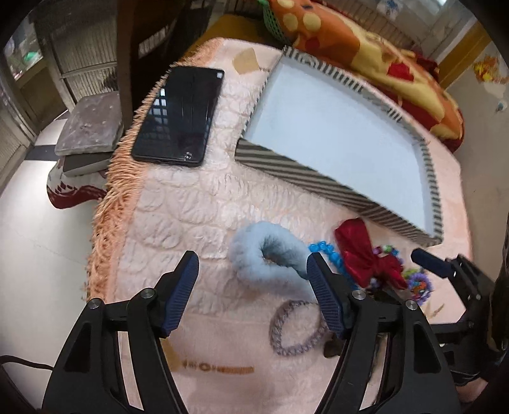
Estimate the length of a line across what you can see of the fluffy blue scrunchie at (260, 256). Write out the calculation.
Real size ~ 4.6 cm
Edge pixels: (268, 292), (285, 228)
Size in the image = sqrt((285 - 268)**2 + (292 - 228)**2) = 66 px
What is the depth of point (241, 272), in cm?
12.5
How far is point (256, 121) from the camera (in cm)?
20.6
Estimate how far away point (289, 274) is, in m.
0.125
